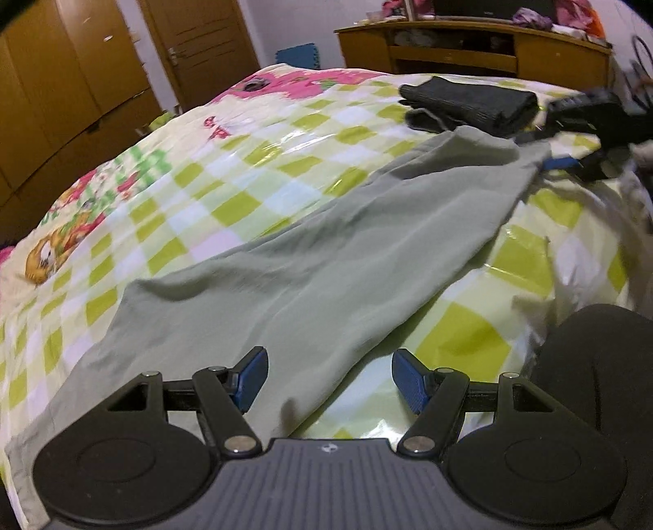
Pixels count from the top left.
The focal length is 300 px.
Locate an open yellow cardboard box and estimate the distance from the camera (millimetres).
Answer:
not in this picture
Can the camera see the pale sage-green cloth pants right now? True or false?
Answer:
true
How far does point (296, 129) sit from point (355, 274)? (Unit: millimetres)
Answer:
384
